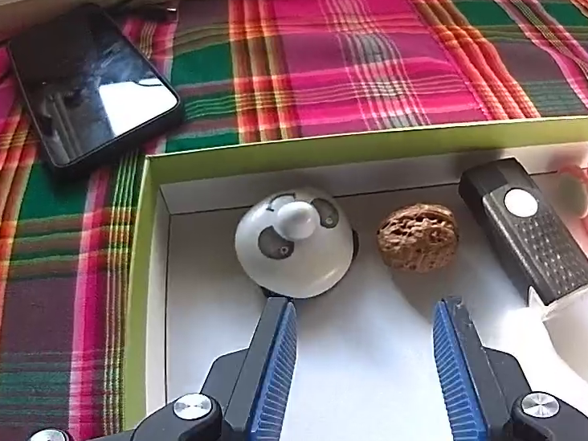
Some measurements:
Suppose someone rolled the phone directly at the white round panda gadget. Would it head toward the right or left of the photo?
right
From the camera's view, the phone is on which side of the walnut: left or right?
left
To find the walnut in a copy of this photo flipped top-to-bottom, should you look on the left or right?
right
